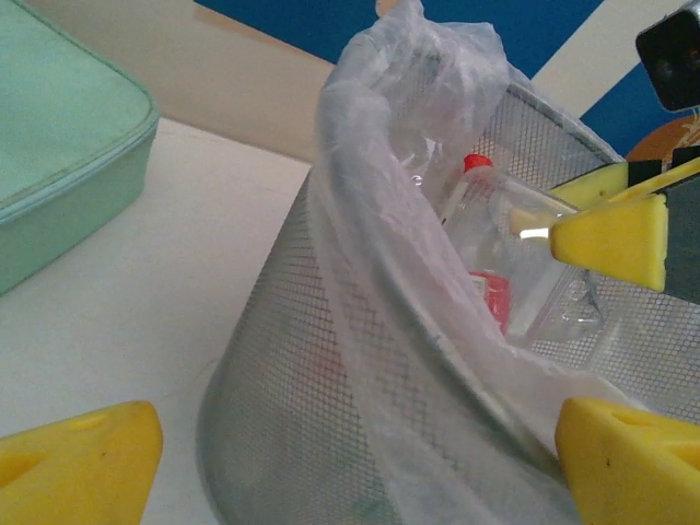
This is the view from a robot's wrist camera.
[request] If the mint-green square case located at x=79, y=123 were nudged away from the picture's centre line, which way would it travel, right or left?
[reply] left
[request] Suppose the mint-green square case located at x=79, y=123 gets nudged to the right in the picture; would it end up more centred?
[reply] yes
